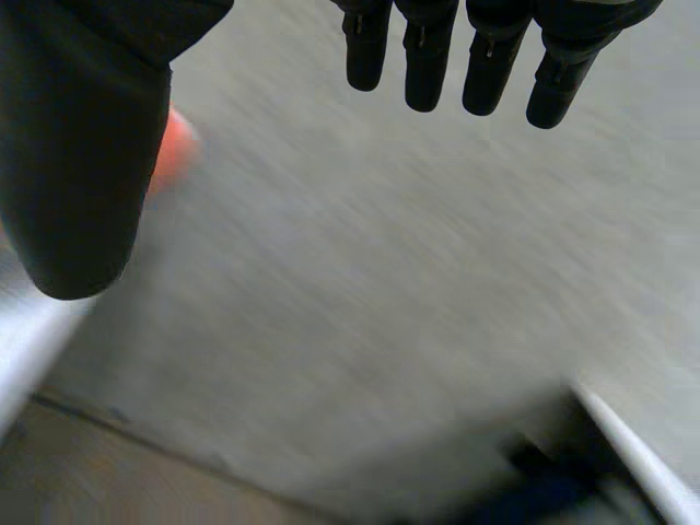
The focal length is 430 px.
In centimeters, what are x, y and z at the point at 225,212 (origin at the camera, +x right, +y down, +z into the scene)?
(-20.0, -7.7, 71.6)

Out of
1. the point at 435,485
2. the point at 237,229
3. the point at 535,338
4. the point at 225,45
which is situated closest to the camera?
the point at 225,45

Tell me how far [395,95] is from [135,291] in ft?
1.85

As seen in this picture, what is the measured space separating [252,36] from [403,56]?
21.2 centimetres

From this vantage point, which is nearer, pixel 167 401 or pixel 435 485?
pixel 167 401

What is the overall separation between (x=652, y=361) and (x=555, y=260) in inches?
17.13

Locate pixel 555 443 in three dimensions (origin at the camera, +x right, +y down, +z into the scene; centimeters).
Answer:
(55.6, 49.2, 113.8)

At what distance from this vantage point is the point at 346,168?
0.69 metres

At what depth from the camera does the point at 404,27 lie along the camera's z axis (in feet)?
1.95

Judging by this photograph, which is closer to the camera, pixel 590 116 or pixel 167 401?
pixel 590 116

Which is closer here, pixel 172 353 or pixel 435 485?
pixel 172 353

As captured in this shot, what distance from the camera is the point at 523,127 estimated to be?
68.4 cm

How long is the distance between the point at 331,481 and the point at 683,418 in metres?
0.95

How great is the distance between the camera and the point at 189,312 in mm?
813

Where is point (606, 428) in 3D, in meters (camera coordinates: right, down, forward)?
(0.581, 0.378, 0.952)

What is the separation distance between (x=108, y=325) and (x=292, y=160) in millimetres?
481

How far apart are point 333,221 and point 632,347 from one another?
2.492 ft

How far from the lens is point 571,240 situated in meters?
0.81

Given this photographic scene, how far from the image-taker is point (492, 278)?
32.89 inches

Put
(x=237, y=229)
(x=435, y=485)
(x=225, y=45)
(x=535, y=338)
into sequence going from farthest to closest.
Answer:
(x=435, y=485), (x=535, y=338), (x=237, y=229), (x=225, y=45)

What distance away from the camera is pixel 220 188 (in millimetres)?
693

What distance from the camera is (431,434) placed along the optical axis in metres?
1.07

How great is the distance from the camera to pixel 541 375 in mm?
995
